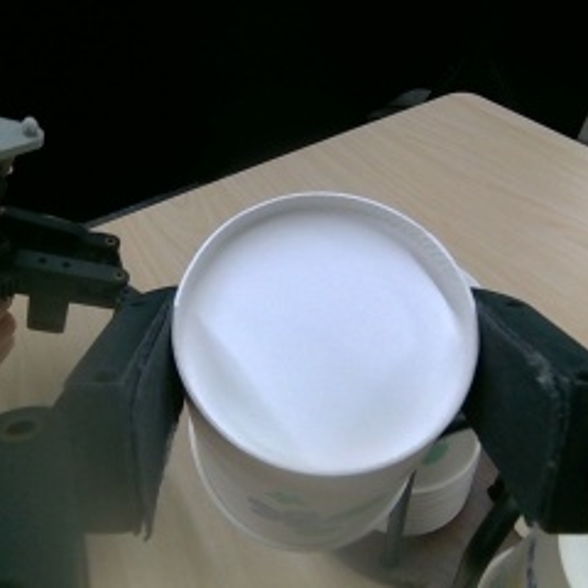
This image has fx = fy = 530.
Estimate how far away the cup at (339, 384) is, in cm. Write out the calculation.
Actual span ≈ 4.6 cm
Edges: (185, 279), (430, 446)
Span in pixels = √((430 - 185)² + (446 - 279)²) = 297 px
Distance from the camera = focal length · actual span / span in pixels = 530 · 4.6 / 297 = 8.2 cm
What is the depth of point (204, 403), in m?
0.080
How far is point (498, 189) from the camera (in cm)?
45.6
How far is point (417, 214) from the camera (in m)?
0.445
